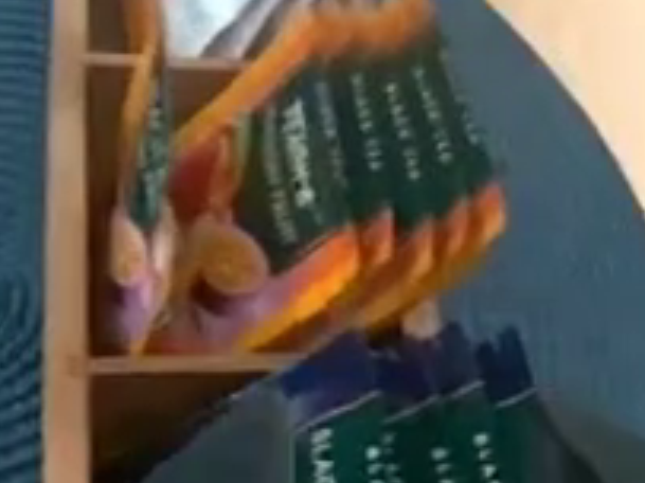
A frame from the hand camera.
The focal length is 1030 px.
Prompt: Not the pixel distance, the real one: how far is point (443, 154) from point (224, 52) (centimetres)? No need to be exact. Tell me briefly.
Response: The real-world distance between point (443, 154) and point (224, 52) is approximately 6 cm.

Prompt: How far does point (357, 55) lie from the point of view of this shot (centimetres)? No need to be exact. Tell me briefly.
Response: From the viewpoint of this photo, point (357, 55) is 22 cm away.

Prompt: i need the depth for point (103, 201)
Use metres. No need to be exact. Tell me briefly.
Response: The range from the camera to point (103, 201) is 0.22 m.

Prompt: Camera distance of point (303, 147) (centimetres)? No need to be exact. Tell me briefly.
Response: The distance between the lens and point (303, 147) is 21 cm.

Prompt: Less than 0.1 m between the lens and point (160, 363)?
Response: no

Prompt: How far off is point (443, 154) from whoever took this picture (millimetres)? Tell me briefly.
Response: The distance between the lens and point (443, 154) is 204 mm.

